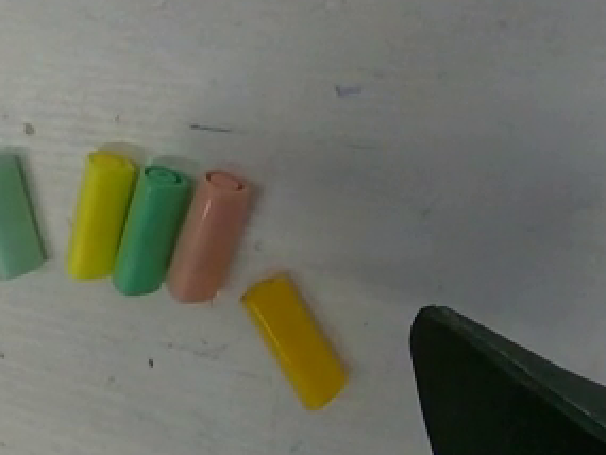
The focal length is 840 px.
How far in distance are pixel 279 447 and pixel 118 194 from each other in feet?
0.255

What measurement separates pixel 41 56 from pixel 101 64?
1.6 cm

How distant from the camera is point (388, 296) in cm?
19.7

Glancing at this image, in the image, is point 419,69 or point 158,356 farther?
point 158,356

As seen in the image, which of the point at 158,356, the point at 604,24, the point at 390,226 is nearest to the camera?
the point at 604,24

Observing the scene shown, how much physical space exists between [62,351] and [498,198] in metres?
0.120

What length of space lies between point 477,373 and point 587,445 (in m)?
0.031

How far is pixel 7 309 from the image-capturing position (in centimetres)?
22.3

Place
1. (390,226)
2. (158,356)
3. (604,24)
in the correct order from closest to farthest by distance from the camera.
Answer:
(604,24) < (390,226) < (158,356)

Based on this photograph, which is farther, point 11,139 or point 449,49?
point 11,139

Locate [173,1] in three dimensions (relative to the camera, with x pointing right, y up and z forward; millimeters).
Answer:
(-29, 51, 183)

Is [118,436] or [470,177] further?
[118,436]

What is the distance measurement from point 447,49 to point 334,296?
6.2cm

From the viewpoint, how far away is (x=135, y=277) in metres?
0.199

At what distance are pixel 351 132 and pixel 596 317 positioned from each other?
6.5cm

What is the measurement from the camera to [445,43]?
175mm

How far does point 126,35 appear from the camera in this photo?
0.189 m

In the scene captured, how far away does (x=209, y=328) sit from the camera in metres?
0.211

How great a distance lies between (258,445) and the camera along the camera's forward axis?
22.0cm

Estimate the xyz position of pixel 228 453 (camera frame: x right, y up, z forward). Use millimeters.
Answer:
(-20, -59, 223)

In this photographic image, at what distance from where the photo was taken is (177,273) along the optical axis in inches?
7.77

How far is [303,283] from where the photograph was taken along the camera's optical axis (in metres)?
0.200

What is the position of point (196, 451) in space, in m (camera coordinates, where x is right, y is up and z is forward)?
(-0.029, -0.060, 0.225)
